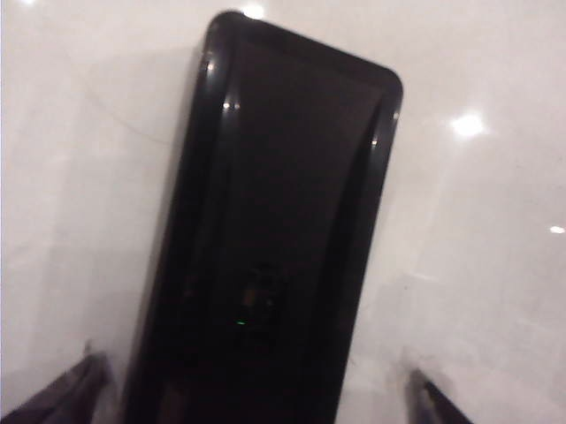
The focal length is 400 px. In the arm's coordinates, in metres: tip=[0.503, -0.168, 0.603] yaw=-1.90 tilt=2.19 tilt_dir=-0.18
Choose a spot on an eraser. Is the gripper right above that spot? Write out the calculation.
Eraser: pixel (275, 229)
Going straight down, the gripper lands at: (251, 373)
Error right in the image ≈ -0.002 m
Error up in the image ≈ 0.003 m
Image right, in the arm's axes = (cos(yaw), sin(yaw)) = (cos(-1.90), sin(-1.90)) = (-0.323, -0.946)
Image up, in the arm's axes = (-sin(yaw), cos(yaw)) = (0.946, -0.323)
Move = error right × image right + error up × image up = -0.002 × (-0.323, -0.946) + 0.003 × (0.946, -0.323) = (0.003, 0.001) m
New position = tip + move = (0.503, -0.168) + (0.003, 0.001) = (0.506, -0.167) m
Length of the move = √(0.003² + 0.001²) = 0.003 m
Lined up (within 0.02 m)? 0.003 < 0.02, so yes
